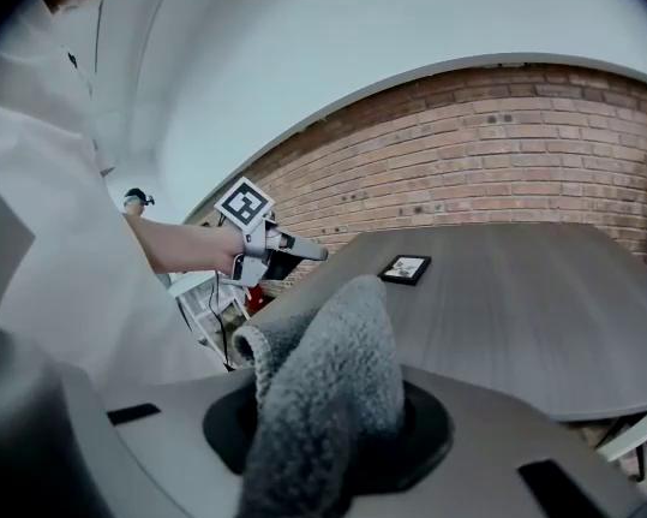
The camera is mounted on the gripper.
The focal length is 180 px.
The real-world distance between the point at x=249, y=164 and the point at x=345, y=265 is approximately 119 centimeters.
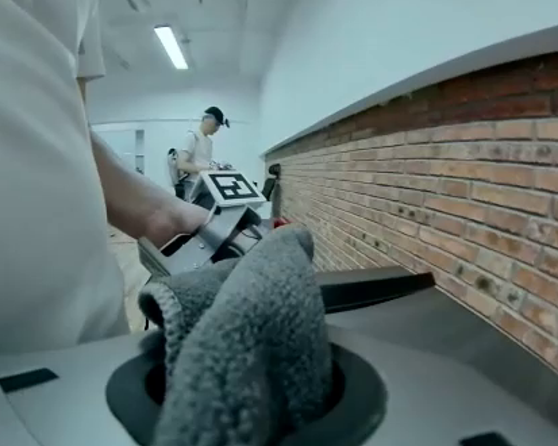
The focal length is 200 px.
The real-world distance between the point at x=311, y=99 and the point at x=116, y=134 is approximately 380 centimeters.
